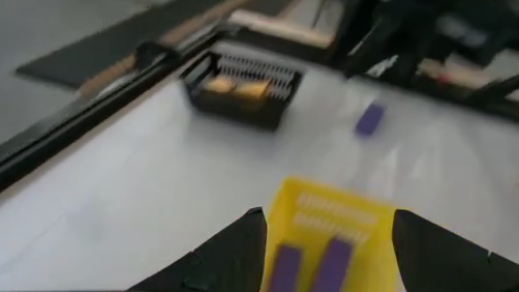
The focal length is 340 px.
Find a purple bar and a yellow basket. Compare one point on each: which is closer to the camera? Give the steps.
Purple bar: at (335, 260), depth ≈ 31.8 cm
Yellow basket: at (316, 212), depth ≈ 35.5 cm
Comparison: 31.8 < 35.5
Answer: purple bar
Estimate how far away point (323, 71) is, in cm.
67.9
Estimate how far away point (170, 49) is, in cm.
58.7
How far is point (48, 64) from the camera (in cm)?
229.9
